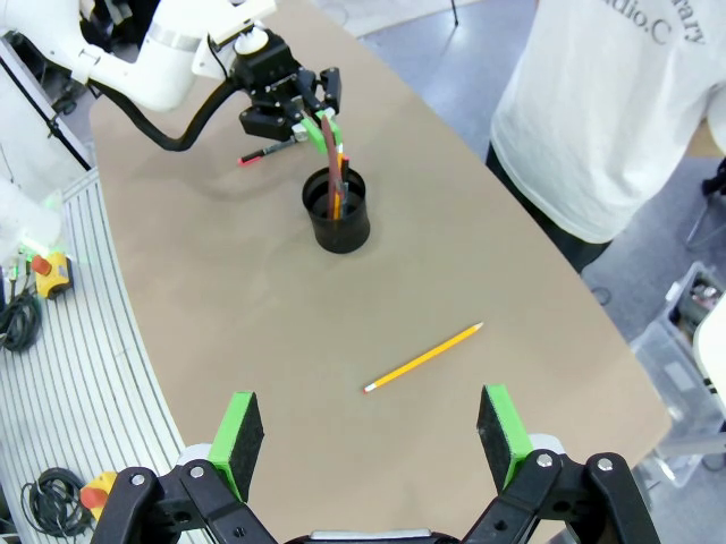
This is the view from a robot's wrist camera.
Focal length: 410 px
Q1. How far away does the point at (266, 354) sit from the point where this was shot? Roughly is fine. Tell me briefly.
A1. I'd estimate 54 centimeters.

Q2. Now find how far the point at (523, 377) is from the pencil located at (423, 358). Roughly is fine. Tell me briefly.
A2. Best guess: 14 centimeters.

Q3. From the holder located at (342, 236), how far is the point at (266, 354)? Roughly is fine. Tell me briefly.
A3. About 19 centimeters.

Q4. The holder located at (342, 236) and the point at (539, 171): which is further from the camera? Tell me briefly.
A4. That's the point at (539, 171).

